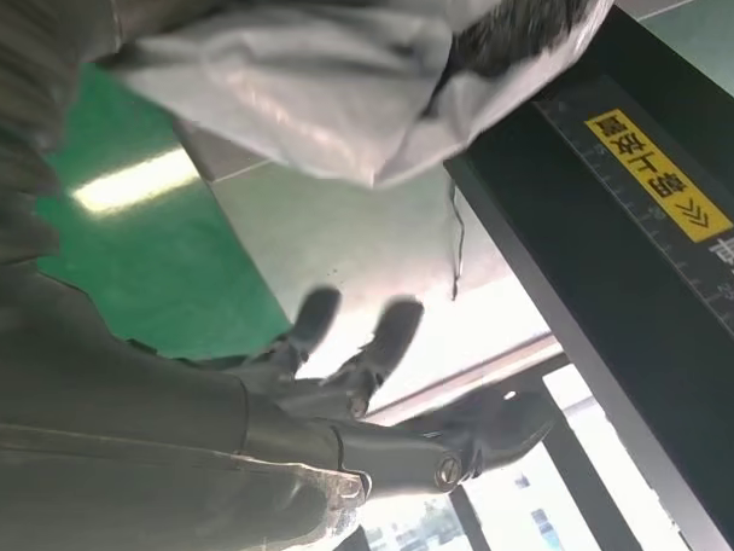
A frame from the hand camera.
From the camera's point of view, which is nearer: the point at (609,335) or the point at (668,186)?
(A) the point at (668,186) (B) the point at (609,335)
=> B
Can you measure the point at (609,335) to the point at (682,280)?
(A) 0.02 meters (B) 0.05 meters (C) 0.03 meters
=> B
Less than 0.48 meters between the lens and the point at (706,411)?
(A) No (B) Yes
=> B
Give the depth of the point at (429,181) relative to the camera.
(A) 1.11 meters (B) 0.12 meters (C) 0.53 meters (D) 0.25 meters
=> C
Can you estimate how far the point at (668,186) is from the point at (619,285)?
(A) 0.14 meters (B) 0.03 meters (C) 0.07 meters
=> C
